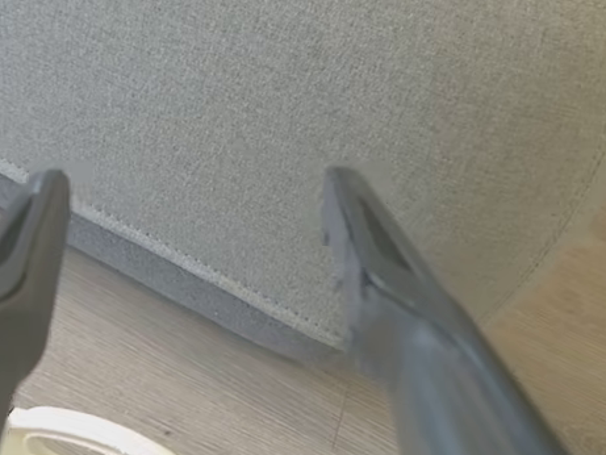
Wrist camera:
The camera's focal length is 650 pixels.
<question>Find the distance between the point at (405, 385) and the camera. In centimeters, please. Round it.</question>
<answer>The camera is 8 centimeters from the point at (405, 385).</answer>
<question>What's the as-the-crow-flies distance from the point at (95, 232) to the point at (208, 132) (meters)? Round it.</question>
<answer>Estimated: 0.14 meters.</answer>
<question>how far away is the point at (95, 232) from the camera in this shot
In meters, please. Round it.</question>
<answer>Roughly 0.40 meters from the viewpoint.</answer>
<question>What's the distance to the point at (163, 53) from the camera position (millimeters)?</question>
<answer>I'd estimate 287 millimeters.</answer>
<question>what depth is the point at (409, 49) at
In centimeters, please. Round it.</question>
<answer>The camera is 26 centimeters from the point at (409, 49).</answer>
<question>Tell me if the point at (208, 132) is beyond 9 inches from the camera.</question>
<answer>Yes.</answer>
